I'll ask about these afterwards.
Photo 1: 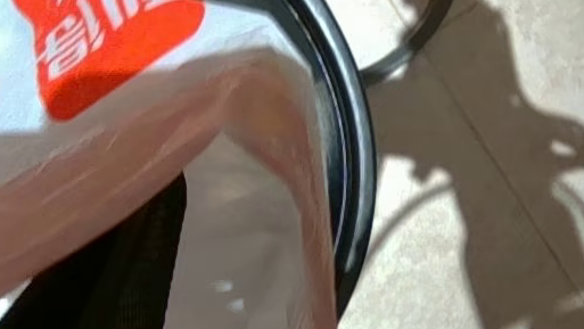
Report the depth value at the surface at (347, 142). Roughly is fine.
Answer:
The depth is 32 centimeters.
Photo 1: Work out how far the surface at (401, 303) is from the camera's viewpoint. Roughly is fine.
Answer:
Roughly 61 centimeters from the viewpoint.
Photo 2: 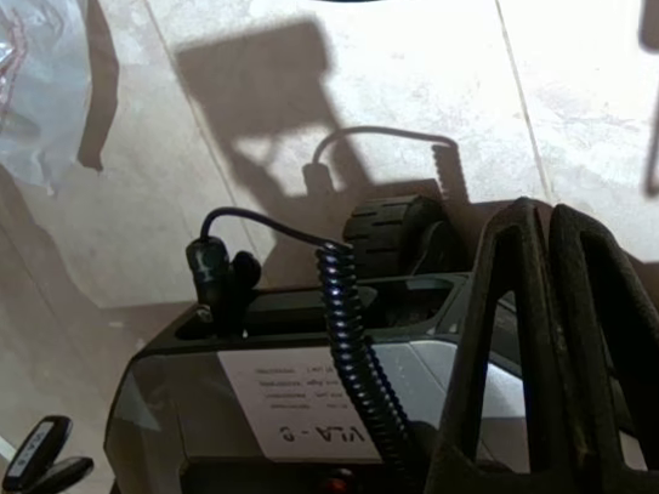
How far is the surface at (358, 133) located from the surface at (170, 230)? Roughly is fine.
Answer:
My estimate is 25 centimeters.
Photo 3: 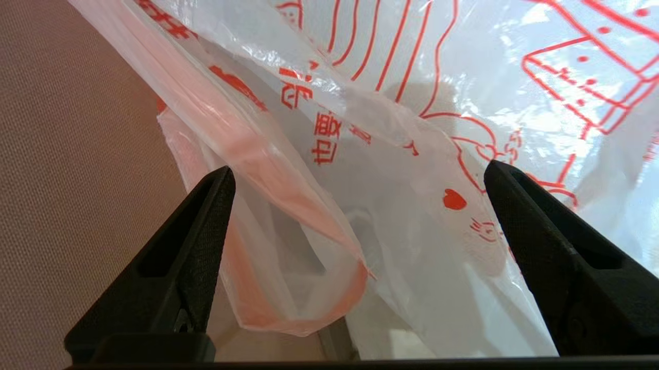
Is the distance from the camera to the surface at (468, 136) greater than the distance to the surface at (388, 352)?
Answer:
No.
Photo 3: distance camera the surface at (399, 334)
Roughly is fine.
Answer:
It's roughly 36 centimeters from the lens.
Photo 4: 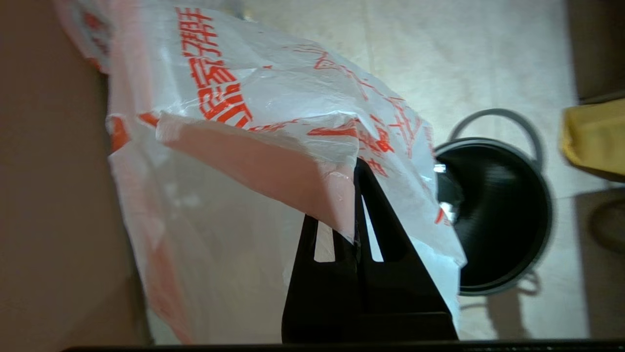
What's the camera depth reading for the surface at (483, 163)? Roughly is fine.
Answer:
Estimated at 62 centimeters.
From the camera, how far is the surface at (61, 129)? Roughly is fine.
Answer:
Roughly 54 centimeters.
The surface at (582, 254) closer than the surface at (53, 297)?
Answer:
No.
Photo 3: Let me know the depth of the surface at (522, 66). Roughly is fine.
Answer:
About 22 centimeters.
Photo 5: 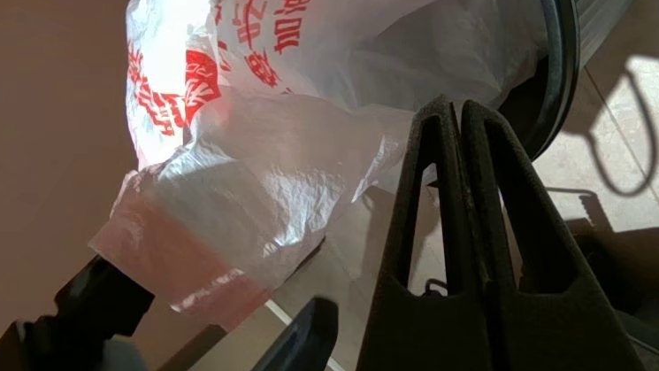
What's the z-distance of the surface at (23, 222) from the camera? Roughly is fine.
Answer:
Roughly 83 centimeters from the viewpoint.
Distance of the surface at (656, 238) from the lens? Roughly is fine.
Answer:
That's 61 centimeters.
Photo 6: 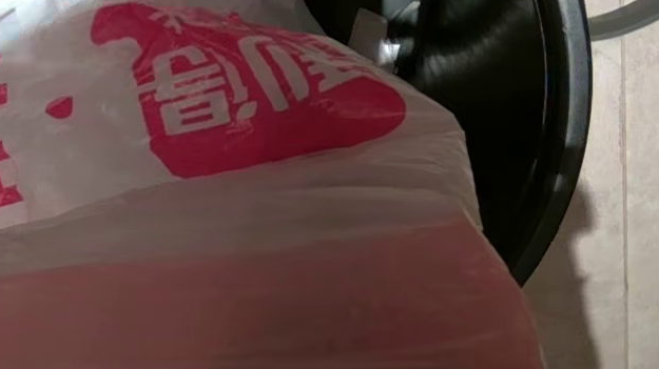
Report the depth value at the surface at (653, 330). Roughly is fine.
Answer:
It's 61 centimeters away.
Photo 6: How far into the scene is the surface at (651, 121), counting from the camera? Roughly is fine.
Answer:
About 54 centimeters from the camera.
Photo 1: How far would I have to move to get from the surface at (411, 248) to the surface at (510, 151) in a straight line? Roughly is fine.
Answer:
That's roughly 12 centimeters.
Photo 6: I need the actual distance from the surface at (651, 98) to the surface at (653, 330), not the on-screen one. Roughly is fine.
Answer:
Close to 21 centimeters.
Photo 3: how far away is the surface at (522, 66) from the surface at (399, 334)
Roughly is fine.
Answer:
Best guess: 28 centimeters.
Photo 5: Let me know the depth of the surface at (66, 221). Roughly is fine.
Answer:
86 centimeters from the camera.
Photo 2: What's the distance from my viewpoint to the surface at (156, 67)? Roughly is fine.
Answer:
It's about 75 centimeters away.
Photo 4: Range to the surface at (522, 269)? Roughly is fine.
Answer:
Looks like 52 centimeters.
